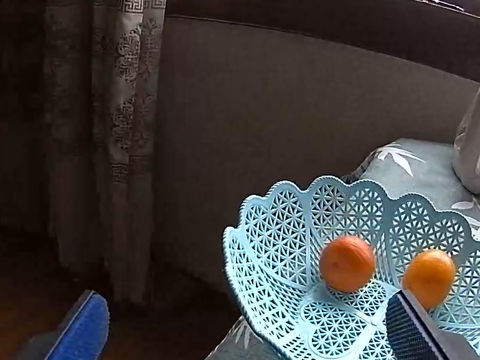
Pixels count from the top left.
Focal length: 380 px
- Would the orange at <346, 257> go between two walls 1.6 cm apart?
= No
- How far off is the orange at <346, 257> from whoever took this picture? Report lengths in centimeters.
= 25
